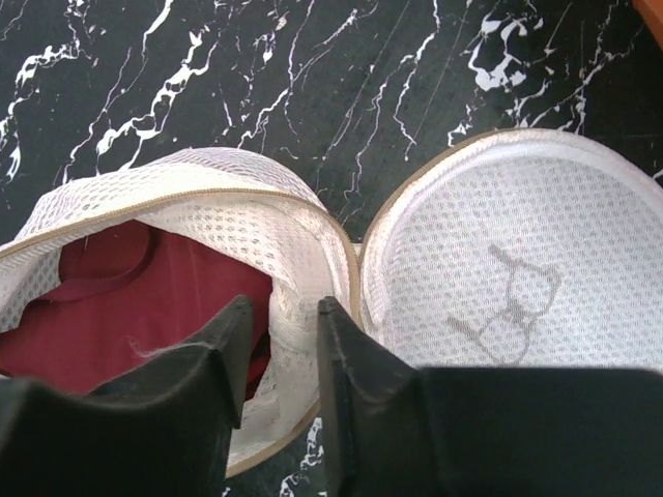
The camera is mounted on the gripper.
| nearest pick (the spot at pixel (272,86), the spot at pixel (1,162)) | The spot at pixel (272,86). |
| the spot at pixel (30,349) depth | 19 cm. |
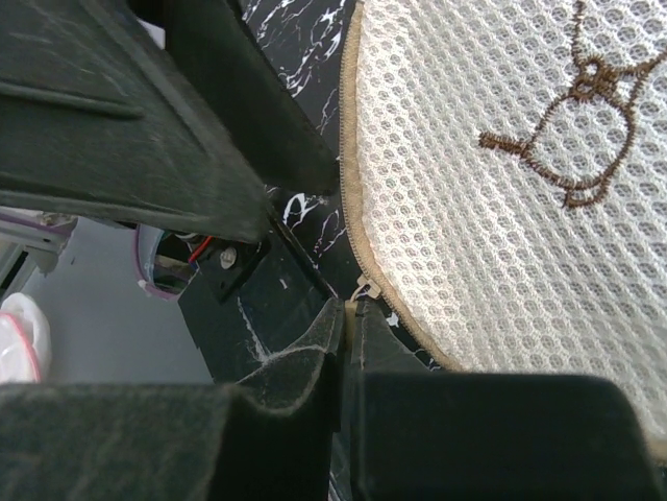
| nearest pick (the spot at pixel (435,316), the spot at pixel (335,280)) | The spot at pixel (435,316). |
| the spot at pixel (125,253) depth | 55 cm. |
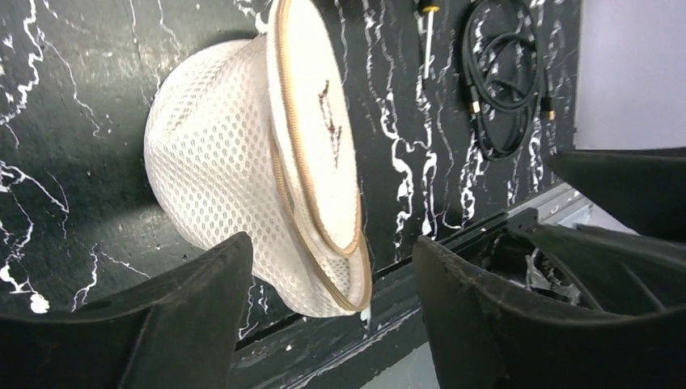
| nearest pick (the spot at pixel (86,185), the spot at pixel (266,372)) | The spot at pixel (86,185). |
| the spot at pixel (384,113) depth | 34 cm. |
